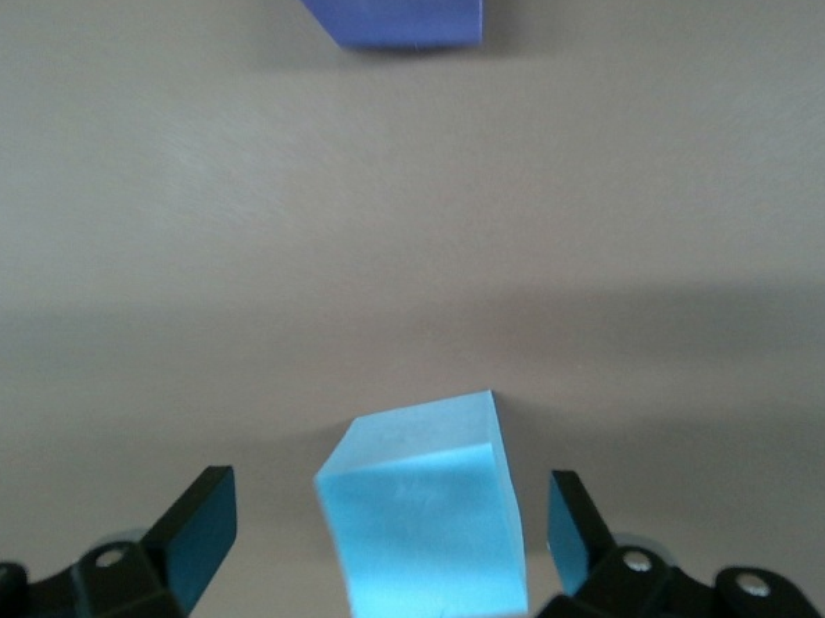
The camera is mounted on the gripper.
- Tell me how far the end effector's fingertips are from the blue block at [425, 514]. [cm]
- 1.5 centimeters
